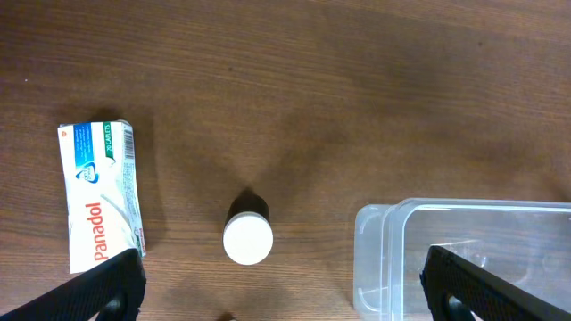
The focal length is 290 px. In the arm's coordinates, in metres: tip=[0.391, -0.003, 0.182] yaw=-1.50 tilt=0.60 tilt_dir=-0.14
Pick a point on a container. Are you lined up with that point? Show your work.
Container: at (508, 235)
Where the gripper would land if lowered straight down: (265, 233)
Offset right in the image ~ 0.285 m
Offset up in the image ~ -0.018 m
Image right, in the arm's axes = (cos(yaw), sin(yaw)) = (cos(-1.50), sin(-1.50)) = (0.071, -0.997)
Image up, in the arm's axes = (-sin(yaw), cos(yaw)) = (0.997, 0.071)
Move = offset right * image right + offset up * image up = 0.285 * (0.071, -0.997) + (-0.018) * (0.997, 0.071) = (0.002, -0.285) m
Goal = tip + move = (0.391, -0.003) + (0.002, -0.285) = (0.393, -0.288) m
Distance to move = sqrt(0.002**2 + (-0.285)**2) = 0.285 m
Lined up (within 0.02 m)? 0.285 >= 0.02, so no
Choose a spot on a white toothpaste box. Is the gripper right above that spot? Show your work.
White toothpaste box: at (95, 143)
Where the gripper would land if lowered straight down: (265, 233)
Offset right in the image ~ -0.136 m
Offset up in the image ~ 0.065 m
Image right, in the arm's axes = (cos(yaw), sin(yaw)) = (cos(-1.50), sin(-1.50)) = (0.071, -0.997)
Image up, in the arm's axes = (-sin(yaw), cos(yaw)) = (0.997, 0.071)
Move = offset right * image right + offset up * image up = -0.136 * (0.071, -0.997) + 0.065 * (0.997, 0.071) = (0.055, 0.140) m
Goal = tip + move = (0.391, -0.003) + (0.055, 0.140) = (0.446, 0.137) m
Distance to move = sqrt(0.055**2 + 0.140**2) = 0.150 m
Lined up (within 0.02 m)? 0.150 >= 0.02, so no
